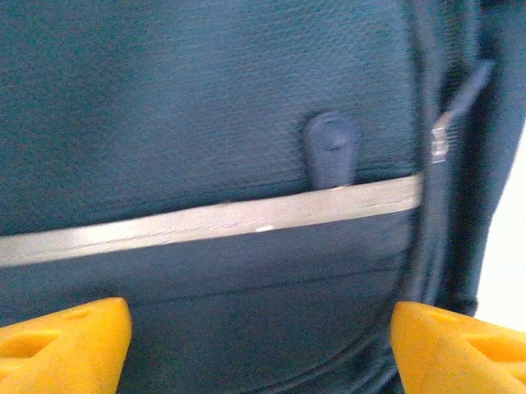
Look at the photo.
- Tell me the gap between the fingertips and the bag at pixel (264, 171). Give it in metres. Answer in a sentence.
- From the fingertips, the distance to the bag comes to 0.042 m.
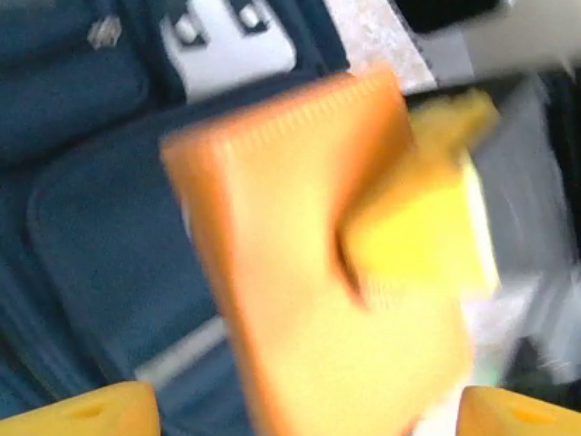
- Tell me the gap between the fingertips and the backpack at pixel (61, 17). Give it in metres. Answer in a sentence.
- From the fingertips, the distance to the backpack at pixel (61, 17) comes to 0.252 m.
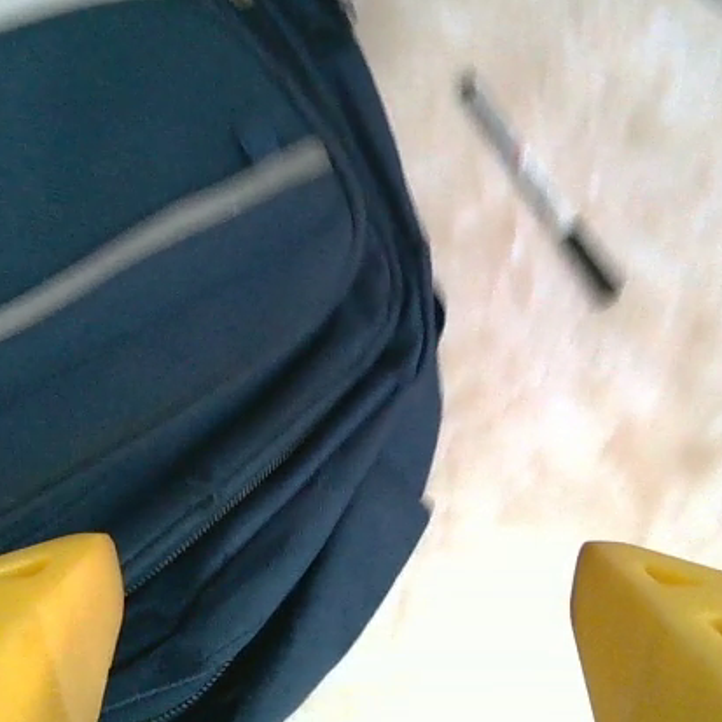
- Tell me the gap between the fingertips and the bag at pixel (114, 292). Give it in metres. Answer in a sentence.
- From the fingertips, the distance to the bag comes to 0.148 m.
